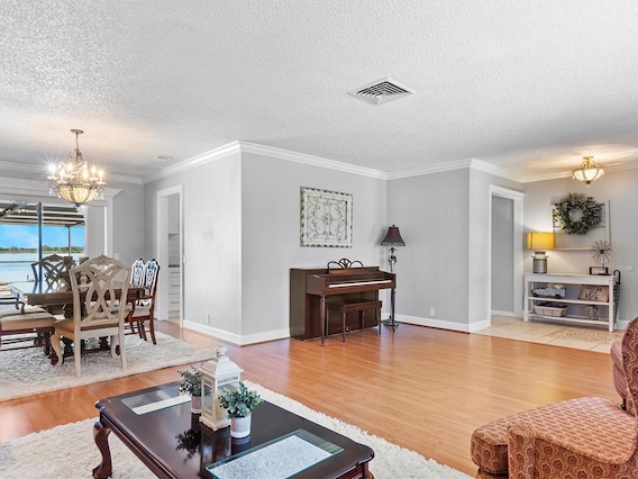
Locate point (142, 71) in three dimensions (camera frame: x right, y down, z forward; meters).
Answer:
(-1.31, -1.24, 3.04)

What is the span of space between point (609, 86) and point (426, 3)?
2.10 m

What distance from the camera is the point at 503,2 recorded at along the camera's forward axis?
7.25 feet

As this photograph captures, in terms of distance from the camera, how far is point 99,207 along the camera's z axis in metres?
7.27

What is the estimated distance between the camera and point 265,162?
546 centimetres

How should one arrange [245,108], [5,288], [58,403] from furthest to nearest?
1. [5,288]
2. [245,108]
3. [58,403]

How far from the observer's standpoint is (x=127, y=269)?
4035 millimetres

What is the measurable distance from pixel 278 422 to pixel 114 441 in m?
1.28

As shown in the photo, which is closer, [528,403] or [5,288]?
[528,403]

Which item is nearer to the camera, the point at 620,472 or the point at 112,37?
the point at 620,472

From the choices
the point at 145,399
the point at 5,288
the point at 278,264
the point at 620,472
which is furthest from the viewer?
the point at 5,288

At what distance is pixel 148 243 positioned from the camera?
24.1 ft

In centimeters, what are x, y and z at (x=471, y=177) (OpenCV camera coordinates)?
(224, -92, 610)

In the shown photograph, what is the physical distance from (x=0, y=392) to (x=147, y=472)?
2.04 m

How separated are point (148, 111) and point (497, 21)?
3087 millimetres

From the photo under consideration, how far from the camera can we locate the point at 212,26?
7.99 feet

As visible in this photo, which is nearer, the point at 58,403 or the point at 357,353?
the point at 58,403

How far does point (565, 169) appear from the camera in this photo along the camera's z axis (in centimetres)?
670

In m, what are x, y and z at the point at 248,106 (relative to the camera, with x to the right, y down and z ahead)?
(-0.65, -1.24, 3.83)

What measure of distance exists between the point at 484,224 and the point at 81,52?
18.3 feet

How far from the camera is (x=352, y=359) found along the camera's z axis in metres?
4.51

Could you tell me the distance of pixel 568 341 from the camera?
554 centimetres

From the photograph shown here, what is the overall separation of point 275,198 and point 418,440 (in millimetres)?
3715
